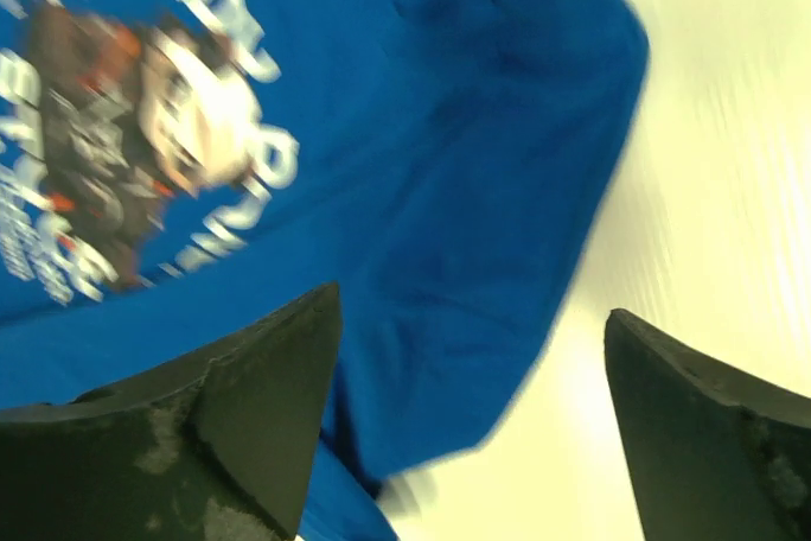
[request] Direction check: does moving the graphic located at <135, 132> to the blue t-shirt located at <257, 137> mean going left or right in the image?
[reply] right
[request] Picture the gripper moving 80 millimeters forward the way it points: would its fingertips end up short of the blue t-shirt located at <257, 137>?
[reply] yes
